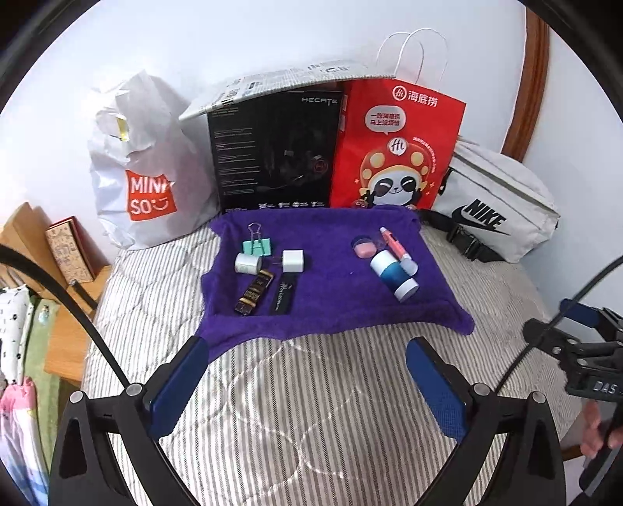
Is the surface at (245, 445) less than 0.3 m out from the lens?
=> Yes.
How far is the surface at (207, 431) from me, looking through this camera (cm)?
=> 20.8 cm.
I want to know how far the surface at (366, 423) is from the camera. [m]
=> 0.226 m.
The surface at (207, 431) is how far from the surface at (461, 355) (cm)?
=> 35.0 cm.
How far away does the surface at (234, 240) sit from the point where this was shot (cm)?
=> 36.8 cm.
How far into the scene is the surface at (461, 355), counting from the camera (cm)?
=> 27.9 cm.
